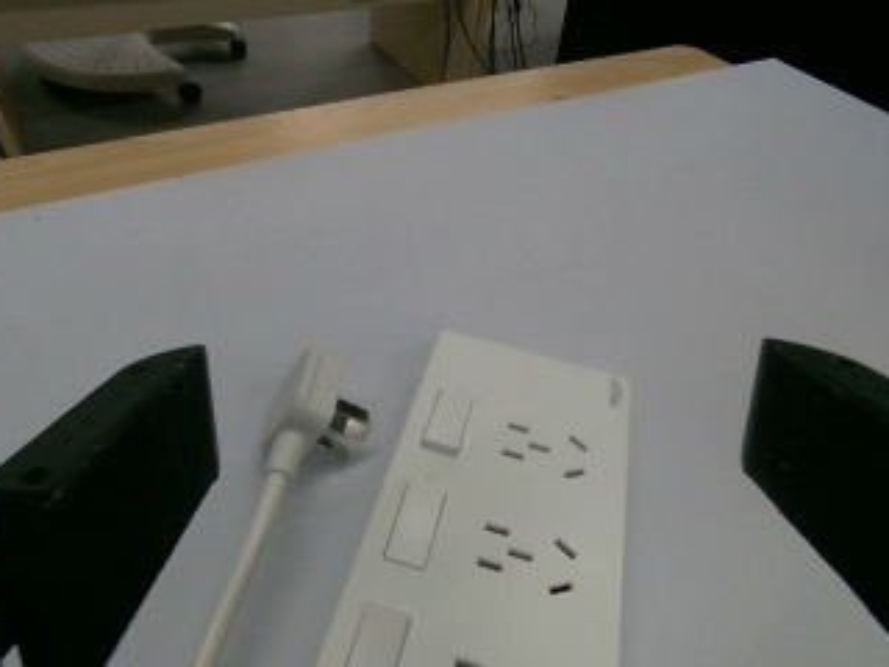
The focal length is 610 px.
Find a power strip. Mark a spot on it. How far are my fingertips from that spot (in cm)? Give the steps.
Where the fingertips would meet: at (468, 373), depth ≈ 11.4 cm
Power strip: at (484, 582), depth ≈ 18.9 cm
Ahead = object depth − fingertip depth = 18.9 − 11.4 = 7.5 cm
Right of the fingertips ≈ 1.2 cm
Down from the fingertips ≈ 7.1 cm
Distance = √(ahead² + right² + down²) = √(7.5² + 1.2² + 7.1²) = 10.4 cm
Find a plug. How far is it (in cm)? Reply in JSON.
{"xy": [320, 421], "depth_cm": 22.0}
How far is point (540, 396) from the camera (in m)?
0.24
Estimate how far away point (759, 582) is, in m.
0.22
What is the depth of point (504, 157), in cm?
42.1
